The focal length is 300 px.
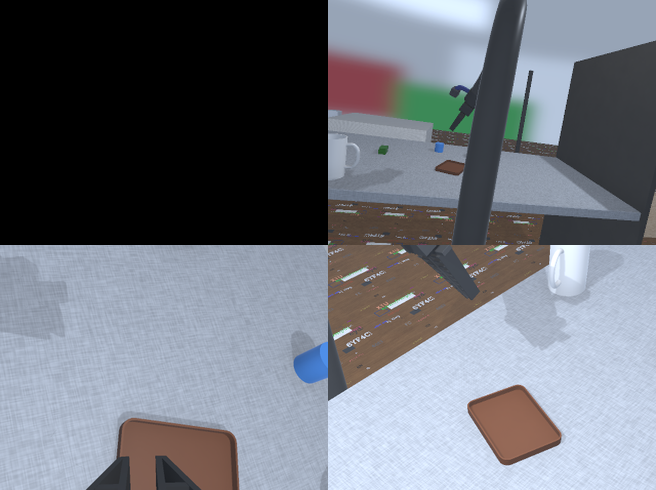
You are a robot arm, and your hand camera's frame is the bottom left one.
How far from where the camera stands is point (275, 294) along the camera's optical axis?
1.431 ft

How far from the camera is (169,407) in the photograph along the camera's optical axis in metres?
0.311

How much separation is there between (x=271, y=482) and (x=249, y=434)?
5.3cm

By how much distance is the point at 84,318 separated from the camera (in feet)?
1.013

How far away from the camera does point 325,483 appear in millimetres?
354

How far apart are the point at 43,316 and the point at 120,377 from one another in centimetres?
9.6

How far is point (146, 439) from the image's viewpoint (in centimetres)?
28.6

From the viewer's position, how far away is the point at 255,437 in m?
0.339

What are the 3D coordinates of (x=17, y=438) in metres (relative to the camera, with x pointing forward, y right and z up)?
(0.246, -0.123, -0.060)

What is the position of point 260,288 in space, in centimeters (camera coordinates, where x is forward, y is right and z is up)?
(42.8, 13.2, 10.9)

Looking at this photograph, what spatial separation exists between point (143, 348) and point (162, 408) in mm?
67

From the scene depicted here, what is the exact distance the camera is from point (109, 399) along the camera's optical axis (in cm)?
28.9

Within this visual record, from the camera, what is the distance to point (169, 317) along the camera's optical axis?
351 mm

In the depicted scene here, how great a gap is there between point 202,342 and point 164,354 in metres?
0.054

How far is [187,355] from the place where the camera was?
1.122ft

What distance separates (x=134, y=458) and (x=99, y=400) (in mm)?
64

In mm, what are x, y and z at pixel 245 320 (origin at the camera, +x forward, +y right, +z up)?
(396, 104, 60)

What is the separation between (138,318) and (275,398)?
18.9cm
